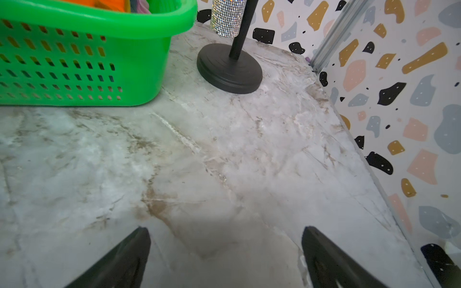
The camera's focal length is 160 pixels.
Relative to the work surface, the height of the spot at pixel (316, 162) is 0.00 m.
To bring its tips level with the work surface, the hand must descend 0.04 m.
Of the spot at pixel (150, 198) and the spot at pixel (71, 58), the spot at pixel (150, 198) is lower.
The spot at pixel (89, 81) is 0.04 m above the work surface.
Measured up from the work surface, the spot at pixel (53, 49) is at 0.07 m.
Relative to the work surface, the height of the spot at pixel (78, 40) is 0.08 m.
